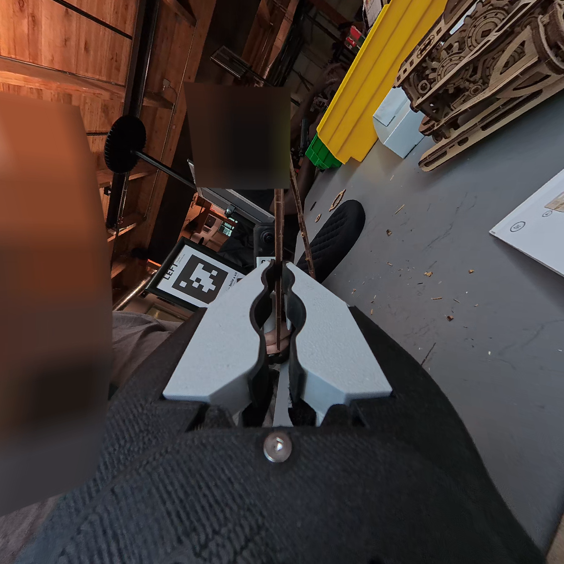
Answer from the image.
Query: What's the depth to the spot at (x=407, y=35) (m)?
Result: 0.358 m
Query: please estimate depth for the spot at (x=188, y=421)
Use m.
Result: 0.058 m
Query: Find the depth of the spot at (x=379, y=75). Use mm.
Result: 387 mm
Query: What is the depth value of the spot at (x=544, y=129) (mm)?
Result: 141 mm
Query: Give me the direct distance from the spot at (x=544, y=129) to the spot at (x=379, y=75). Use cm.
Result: 34.8 cm
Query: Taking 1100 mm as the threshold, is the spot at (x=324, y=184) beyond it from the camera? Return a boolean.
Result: false
